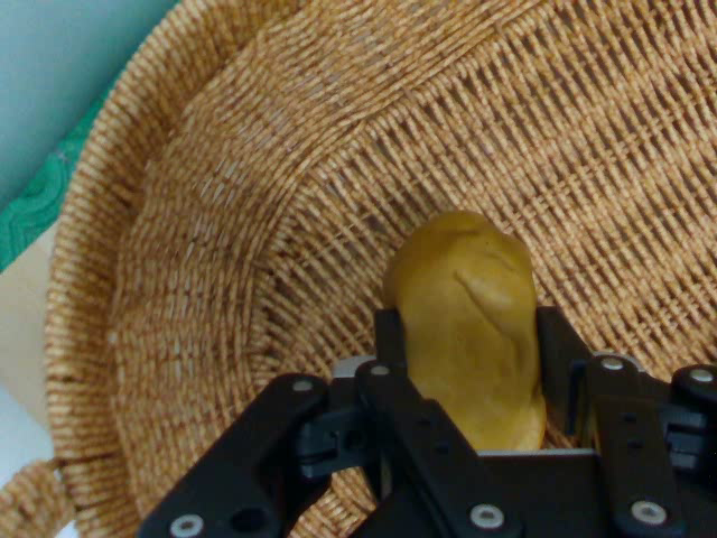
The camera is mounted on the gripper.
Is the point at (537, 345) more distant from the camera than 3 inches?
yes
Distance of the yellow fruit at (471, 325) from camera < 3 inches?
no
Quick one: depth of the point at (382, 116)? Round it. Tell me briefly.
About 10 inches from the camera.
